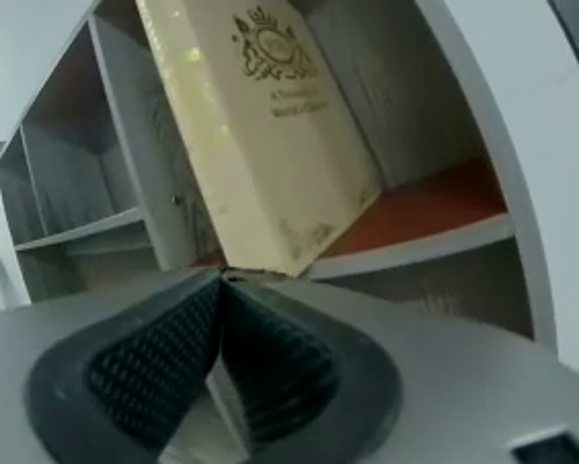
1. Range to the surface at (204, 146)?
It's 16.8 centimeters away.
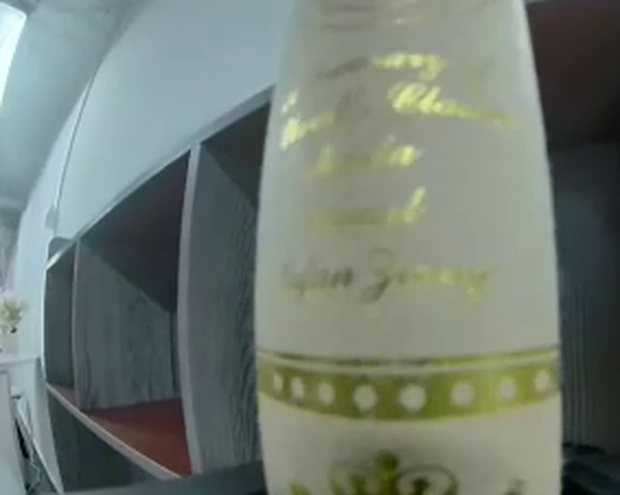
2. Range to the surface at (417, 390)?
It's 4.9 centimeters away.
